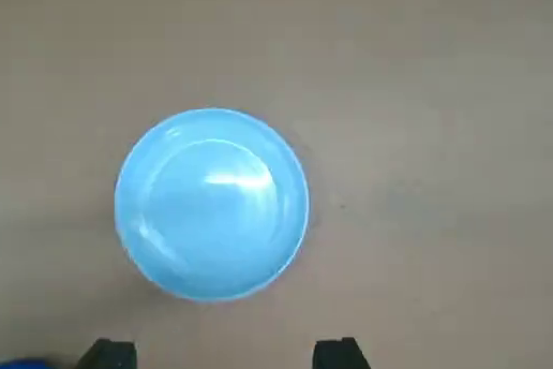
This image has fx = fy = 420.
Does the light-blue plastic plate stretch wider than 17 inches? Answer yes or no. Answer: No.
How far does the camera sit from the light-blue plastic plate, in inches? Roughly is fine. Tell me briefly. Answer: The distance from the camera to the light-blue plastic plate is 17 inches.
